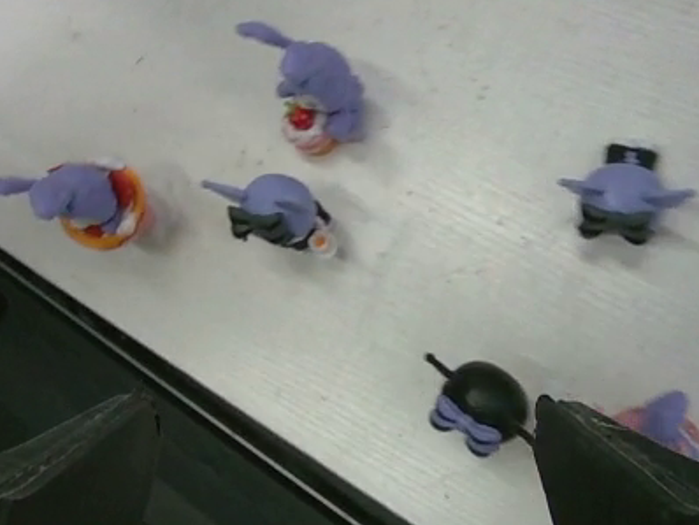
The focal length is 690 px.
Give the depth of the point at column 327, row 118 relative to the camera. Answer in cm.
34 cm
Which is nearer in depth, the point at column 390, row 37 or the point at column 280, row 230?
The point at column 280, row 230
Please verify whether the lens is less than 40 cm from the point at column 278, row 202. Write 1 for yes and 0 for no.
1
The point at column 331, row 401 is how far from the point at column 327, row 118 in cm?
14 cm
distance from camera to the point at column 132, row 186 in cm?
35 cm
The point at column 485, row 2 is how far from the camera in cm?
36 cm
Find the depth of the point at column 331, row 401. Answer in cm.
35 cm
